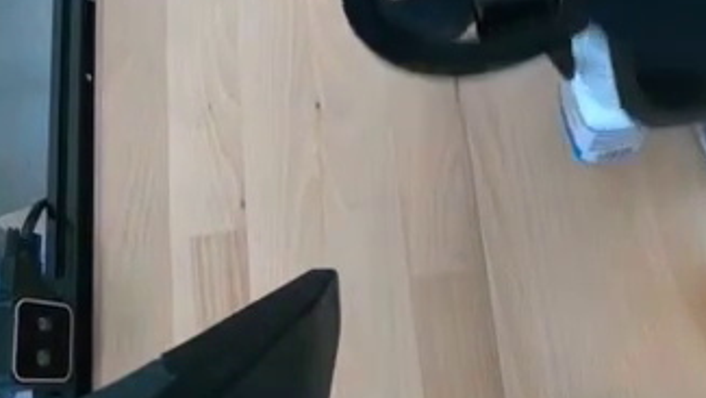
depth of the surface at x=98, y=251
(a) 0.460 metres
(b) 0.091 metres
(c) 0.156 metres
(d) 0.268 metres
(a) 0.460 metres

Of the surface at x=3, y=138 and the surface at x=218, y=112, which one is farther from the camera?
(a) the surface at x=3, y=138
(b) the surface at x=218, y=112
(a) the surface at x=3, y=138

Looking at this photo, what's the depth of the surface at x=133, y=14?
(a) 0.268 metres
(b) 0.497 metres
(b) 0.497 metres

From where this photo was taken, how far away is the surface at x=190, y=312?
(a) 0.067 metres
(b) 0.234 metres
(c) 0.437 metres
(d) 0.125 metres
(c) 0.437 metres

